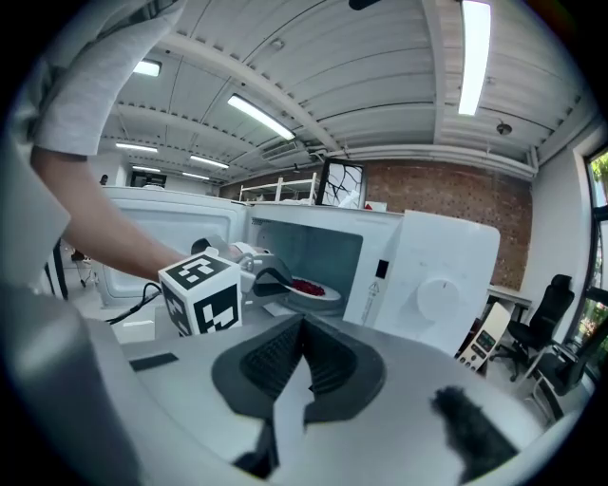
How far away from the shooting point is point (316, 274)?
1.668 ft

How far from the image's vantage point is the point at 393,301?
12.3cm

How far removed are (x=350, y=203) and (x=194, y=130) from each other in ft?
13.200

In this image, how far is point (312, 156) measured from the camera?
9.626 feet

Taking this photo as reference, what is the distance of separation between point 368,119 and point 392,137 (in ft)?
2.043

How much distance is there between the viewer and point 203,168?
13.539 ft

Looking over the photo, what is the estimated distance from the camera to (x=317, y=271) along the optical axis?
50.8 cm

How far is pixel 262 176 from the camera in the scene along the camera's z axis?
4.502 m

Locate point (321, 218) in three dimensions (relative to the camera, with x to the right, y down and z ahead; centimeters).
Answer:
(2.6, -3.9, 21.4)

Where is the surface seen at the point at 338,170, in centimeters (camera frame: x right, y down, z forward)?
(8.5, -18.2, 32.5)

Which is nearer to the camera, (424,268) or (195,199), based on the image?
(424,268)

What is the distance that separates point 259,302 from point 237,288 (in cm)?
9.6

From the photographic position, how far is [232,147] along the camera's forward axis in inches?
127.58

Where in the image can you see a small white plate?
(318, 293)

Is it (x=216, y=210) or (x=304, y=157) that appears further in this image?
(x=304, y=157)

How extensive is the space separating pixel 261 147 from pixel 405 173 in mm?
3229

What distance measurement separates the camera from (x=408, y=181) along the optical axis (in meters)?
2.067

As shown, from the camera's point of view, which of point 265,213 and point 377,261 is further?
point 265,213
